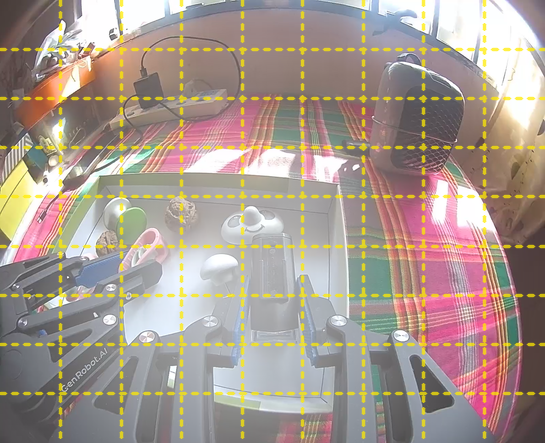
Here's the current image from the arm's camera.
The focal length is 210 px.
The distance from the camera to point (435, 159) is 17.9 centimetres.
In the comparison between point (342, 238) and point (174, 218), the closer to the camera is point (342, 238).
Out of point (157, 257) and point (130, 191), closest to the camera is point (157, 257).
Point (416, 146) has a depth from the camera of 17.0 centimetres.
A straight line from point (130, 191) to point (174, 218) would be 8.9 centimetres long.
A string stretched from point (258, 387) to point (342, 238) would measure 10.6 centimetres.
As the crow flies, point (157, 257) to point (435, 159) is 29.8 centimetres.
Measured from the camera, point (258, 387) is 9.9 centimetres away.
